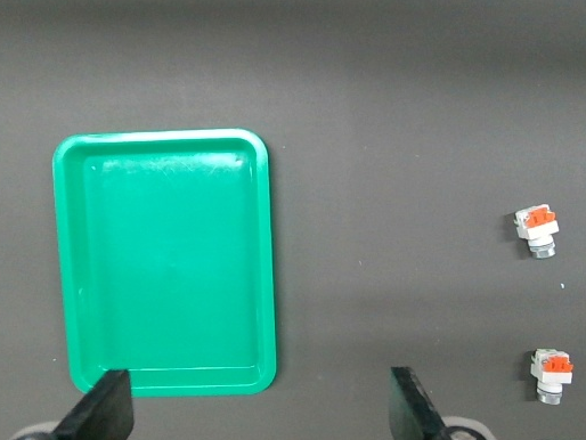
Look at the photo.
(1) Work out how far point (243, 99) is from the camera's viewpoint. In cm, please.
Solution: Around 55.5 cm.
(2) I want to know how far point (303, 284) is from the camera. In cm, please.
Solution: The depth is 57.0 cm.
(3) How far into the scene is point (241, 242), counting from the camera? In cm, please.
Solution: Somewhere near 56.6 cm.
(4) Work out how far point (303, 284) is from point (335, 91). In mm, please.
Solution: roughly 246 mm
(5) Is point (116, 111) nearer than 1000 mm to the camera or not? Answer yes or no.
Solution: Yes.
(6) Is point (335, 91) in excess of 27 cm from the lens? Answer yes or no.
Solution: Yes.
